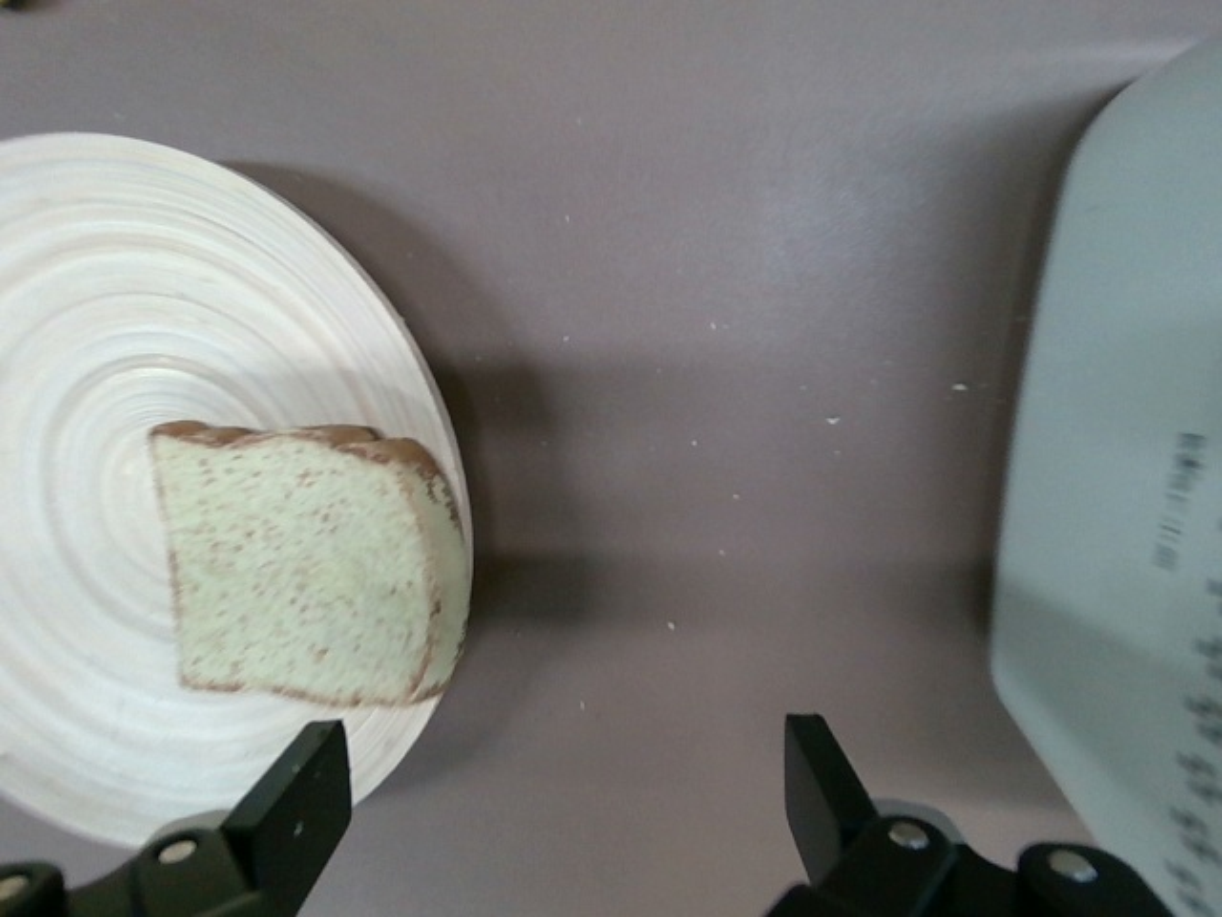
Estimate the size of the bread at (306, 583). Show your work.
Actual size: about 11.3 cm
Opposite edges: (304, 697), (311, 428)
Apparent size = sqrt((311 - 304)^2 + (697 - 428)^2) = 269 px
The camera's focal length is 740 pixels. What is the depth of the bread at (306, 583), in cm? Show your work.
Distance from the camera = focal length * actual size / apparent size = 740 * 11.3 / 269 = 31.1 cm
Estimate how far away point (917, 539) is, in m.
0.291
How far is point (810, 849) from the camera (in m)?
0.128
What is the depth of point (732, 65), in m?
0.270
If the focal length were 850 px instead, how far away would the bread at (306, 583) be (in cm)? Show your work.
Distance from the camera = focal length * actual size / apparent size = 850 * 11.3 / 269 = 35.7 cm
